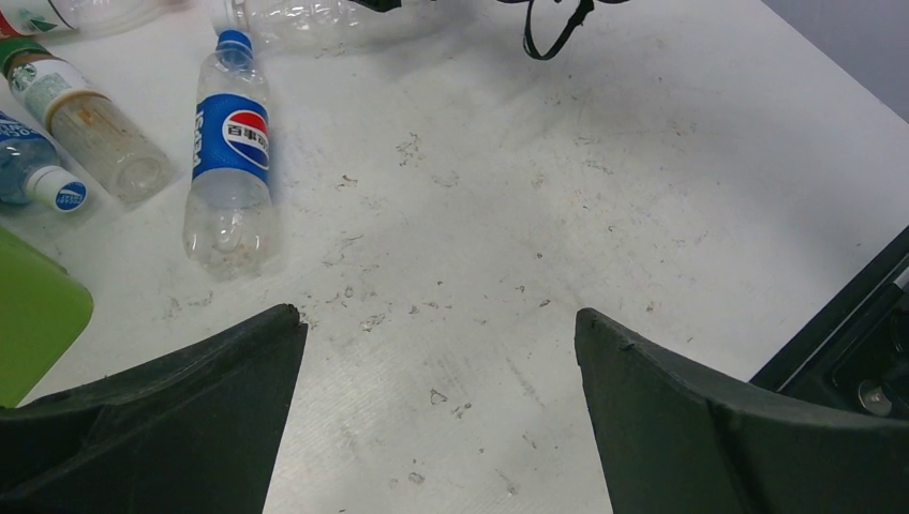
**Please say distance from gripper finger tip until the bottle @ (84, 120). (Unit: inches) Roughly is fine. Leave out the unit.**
15

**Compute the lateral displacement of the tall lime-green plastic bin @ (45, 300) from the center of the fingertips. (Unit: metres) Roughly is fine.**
left: 0.27

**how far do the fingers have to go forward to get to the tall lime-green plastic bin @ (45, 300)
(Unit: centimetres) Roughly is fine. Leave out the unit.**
9

